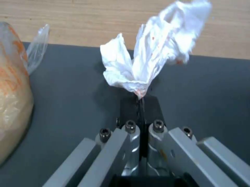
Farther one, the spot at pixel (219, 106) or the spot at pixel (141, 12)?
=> the spot at pixel (141, 12)
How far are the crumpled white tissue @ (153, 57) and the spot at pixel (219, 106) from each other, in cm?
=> 8.8 centimeters
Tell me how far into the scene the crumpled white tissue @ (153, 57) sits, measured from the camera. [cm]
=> 11.8 centimeters
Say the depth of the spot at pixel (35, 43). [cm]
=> 16.6 centimeters
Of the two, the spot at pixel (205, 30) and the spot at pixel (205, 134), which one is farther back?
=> the spot at pixel (205, 30)
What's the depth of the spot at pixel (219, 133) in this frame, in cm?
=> 12.0 centimeters
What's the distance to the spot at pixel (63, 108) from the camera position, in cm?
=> 12.0 centimeters
